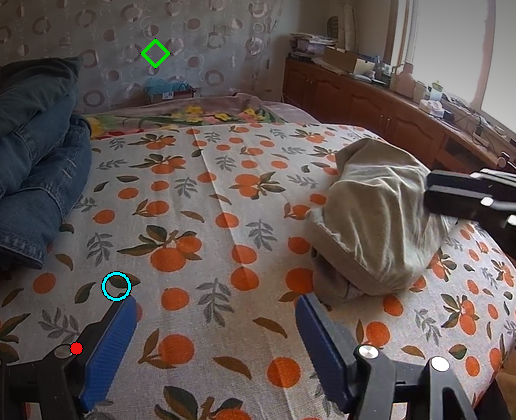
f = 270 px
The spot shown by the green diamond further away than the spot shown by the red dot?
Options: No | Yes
Yes
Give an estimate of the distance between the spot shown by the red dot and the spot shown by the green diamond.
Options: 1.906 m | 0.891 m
1.906 m
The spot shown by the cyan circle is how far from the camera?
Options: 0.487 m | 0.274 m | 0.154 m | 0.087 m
0.154 m
